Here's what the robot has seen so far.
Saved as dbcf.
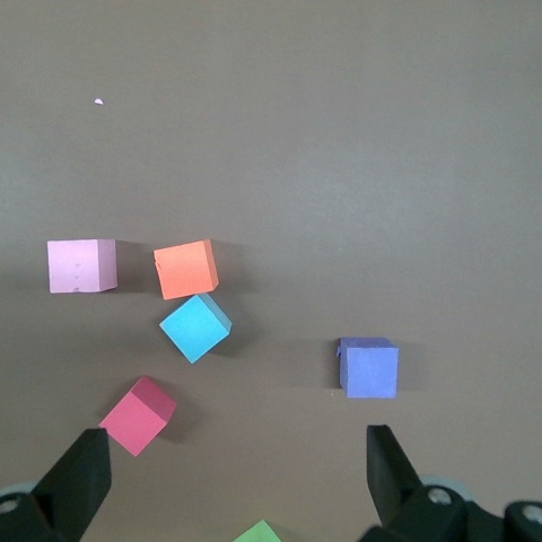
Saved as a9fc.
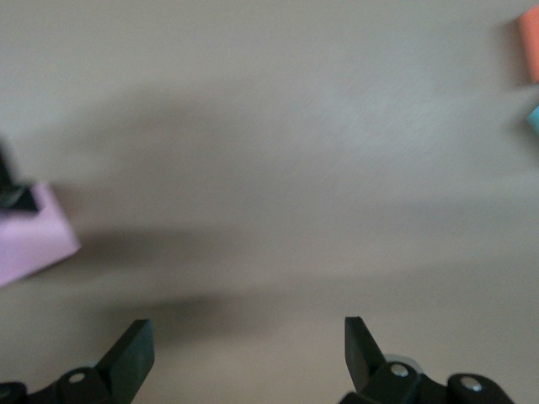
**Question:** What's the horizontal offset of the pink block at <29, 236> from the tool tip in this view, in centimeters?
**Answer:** Left 19.3 cm.

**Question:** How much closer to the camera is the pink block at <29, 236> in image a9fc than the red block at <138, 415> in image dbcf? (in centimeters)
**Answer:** 25.2 cm.

